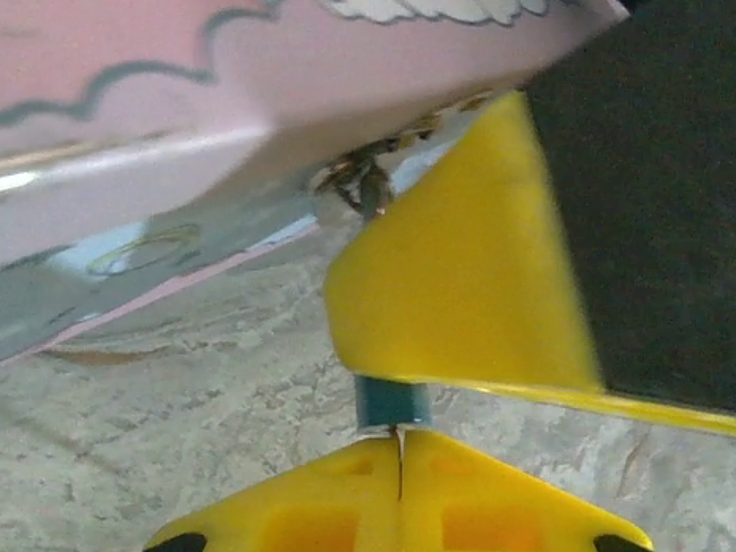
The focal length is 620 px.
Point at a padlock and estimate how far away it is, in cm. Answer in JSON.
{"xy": [393, 404], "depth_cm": 8.7}
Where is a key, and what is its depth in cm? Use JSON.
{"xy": [398, 445], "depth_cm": 8.5}
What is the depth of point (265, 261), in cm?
15.1
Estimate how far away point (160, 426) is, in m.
0.122
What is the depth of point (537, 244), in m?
0.062
